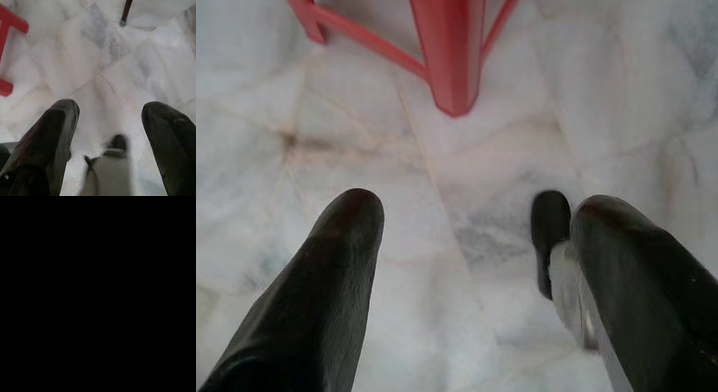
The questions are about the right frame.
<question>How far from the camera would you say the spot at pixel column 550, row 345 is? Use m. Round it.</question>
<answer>0.65 m</answer>
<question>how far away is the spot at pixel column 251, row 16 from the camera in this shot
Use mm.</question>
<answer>646 mm</answer>
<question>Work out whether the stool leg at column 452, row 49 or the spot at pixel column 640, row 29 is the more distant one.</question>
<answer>the spot at pixel column 640, row 29</answer>
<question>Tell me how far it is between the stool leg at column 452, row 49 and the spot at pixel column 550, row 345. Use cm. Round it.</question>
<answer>53 cm</answer>
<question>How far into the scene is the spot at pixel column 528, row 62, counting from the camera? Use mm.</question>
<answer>643 mm</answer>
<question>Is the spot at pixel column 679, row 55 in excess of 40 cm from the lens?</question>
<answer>yep</answer>
